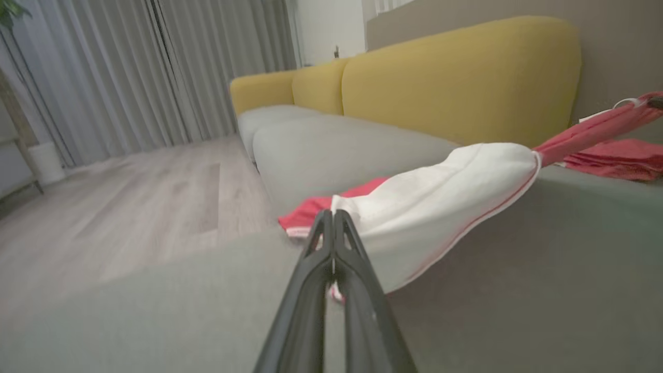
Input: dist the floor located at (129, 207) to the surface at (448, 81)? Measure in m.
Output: 1.797 meters
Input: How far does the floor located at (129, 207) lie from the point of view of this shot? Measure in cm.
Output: 149.9 centimeters
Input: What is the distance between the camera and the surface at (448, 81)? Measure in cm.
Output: 82.1 centimeters
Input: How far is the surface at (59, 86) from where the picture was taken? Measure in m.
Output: 2.526 meters
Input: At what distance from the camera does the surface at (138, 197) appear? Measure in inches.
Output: 64.7 inches
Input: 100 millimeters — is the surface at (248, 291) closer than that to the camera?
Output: no
